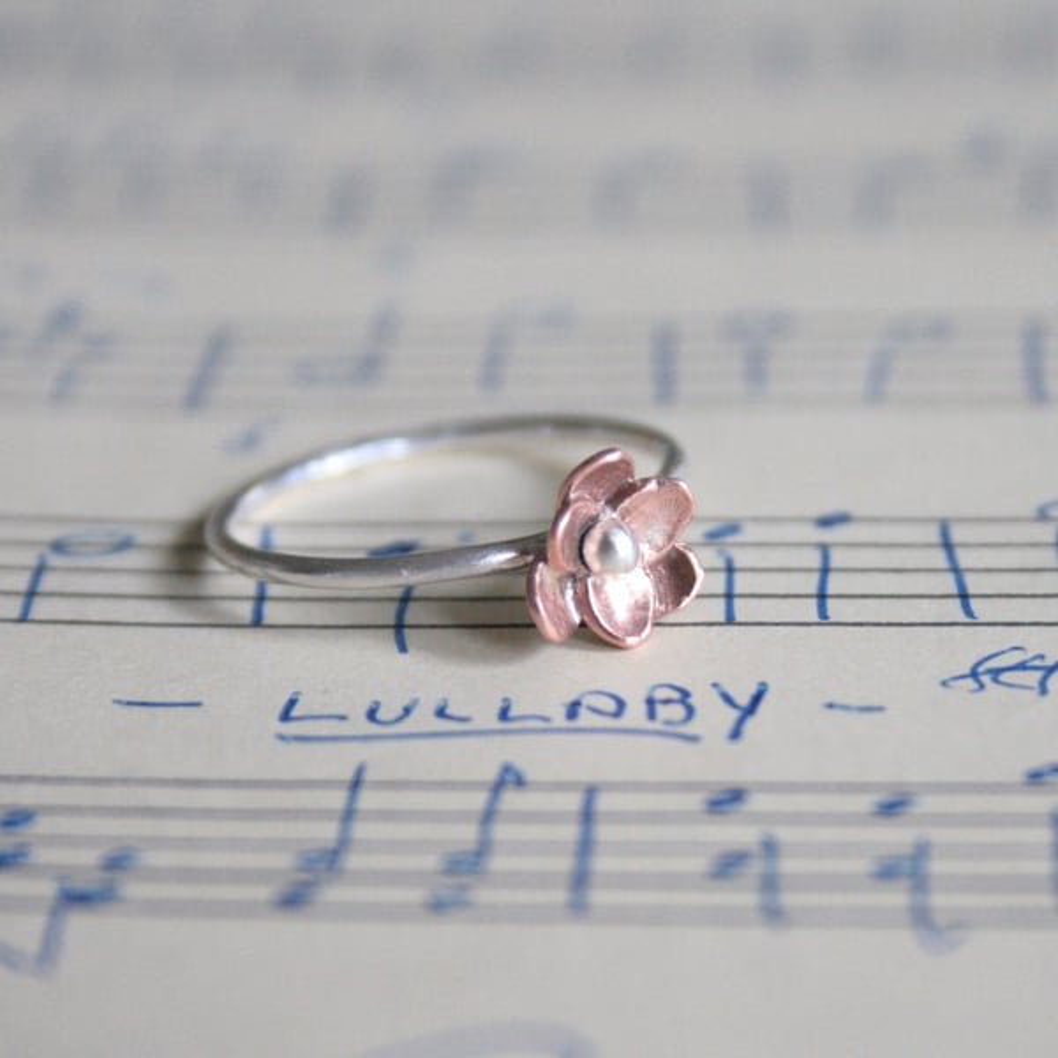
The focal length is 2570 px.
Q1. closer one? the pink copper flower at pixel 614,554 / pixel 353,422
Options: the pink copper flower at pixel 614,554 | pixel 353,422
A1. the pink copper flower at pixel 614,554

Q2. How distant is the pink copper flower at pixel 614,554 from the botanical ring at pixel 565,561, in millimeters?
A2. 2 mm

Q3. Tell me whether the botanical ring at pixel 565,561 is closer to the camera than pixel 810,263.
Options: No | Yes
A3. Yes

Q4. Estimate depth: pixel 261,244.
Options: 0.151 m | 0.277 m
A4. 0.151 m

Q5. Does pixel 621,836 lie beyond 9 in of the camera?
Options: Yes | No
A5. No

